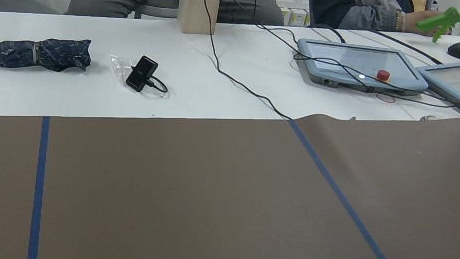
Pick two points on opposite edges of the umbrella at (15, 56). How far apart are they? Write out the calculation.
Actual size ≈ 5.8 cm
Opposite edges: (15, 67), (16, 41)
Size in pixels = sqrt((16 - 15)^2 + (67 - 41)^2) = 26 px
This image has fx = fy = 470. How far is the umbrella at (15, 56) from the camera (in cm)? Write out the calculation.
Depth = focal length * actual size / size in pixels = 470 * 5.8 / 26 = 104.8 cm
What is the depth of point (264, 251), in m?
0.543
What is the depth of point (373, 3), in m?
1.623
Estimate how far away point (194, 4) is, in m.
1.276
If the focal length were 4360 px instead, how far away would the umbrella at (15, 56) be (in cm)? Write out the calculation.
Depth = focal length * actual size / size in pixels = 4360 * 5.8 / 26 = 972.6 cm
